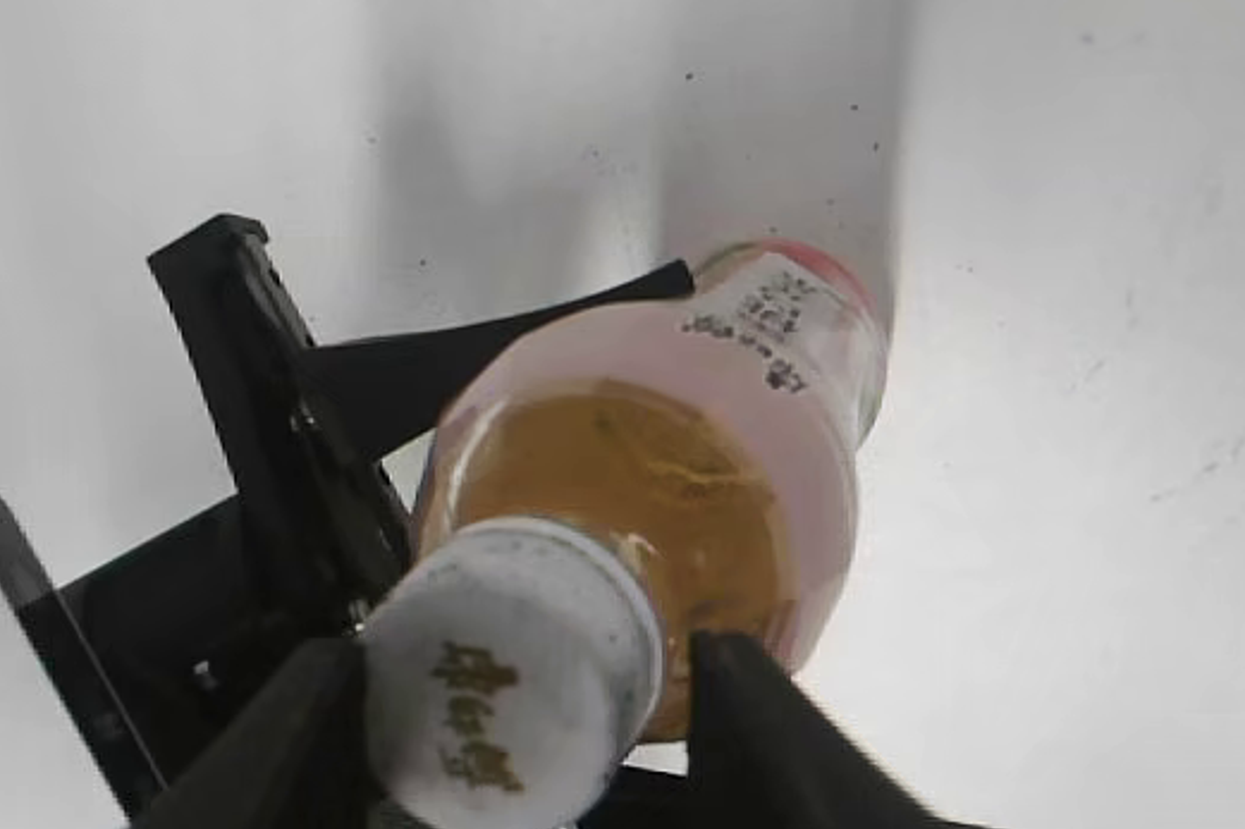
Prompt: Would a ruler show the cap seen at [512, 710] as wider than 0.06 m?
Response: no

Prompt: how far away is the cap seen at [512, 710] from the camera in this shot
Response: 10.5 cm or so.

